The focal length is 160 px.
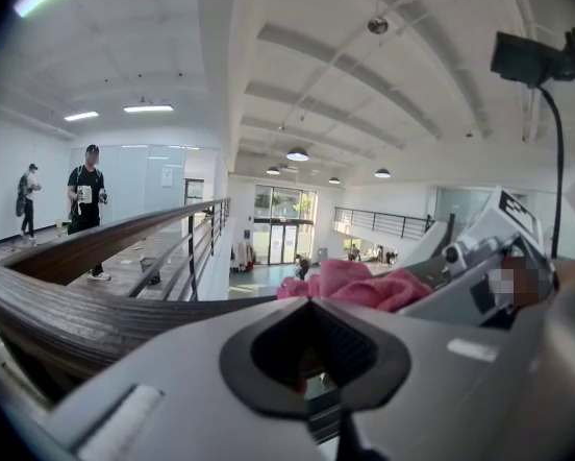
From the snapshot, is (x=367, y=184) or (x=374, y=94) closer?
(x=374, y=94)

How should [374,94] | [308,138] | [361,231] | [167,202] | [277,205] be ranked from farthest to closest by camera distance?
[277,205], [361,231], [308,138], [167,202], [374,94]

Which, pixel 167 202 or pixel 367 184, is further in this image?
pixel 367 184

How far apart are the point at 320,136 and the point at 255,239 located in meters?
5.506

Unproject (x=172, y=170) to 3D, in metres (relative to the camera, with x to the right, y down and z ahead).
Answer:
(-3.079, -1.515, 3.530)

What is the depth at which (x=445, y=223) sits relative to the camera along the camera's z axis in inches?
122.62

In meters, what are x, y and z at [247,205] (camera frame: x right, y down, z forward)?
(-1.915, -1.149, 7.310)

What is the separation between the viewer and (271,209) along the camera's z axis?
7778mm

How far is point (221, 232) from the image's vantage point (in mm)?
4026

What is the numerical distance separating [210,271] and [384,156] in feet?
22.936

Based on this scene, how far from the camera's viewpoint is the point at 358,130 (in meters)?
3.763

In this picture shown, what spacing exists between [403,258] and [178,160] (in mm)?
5901

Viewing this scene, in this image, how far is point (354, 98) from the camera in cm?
275.4

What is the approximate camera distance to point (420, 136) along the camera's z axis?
10.900 ft

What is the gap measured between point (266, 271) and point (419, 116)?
27.695 feet

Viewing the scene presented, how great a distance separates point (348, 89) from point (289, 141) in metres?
3.271

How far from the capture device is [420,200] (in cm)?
420.8

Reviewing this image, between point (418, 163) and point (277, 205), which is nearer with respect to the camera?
point (418, 163)

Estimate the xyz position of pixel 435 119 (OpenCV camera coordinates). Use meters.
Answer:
(3.874, -2.921, 2.448)

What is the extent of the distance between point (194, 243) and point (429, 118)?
558.0 centimetres

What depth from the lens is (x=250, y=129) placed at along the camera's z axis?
477.1 cm

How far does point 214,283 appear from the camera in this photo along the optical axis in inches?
67.80

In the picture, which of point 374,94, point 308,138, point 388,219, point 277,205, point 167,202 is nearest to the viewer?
point 374,94
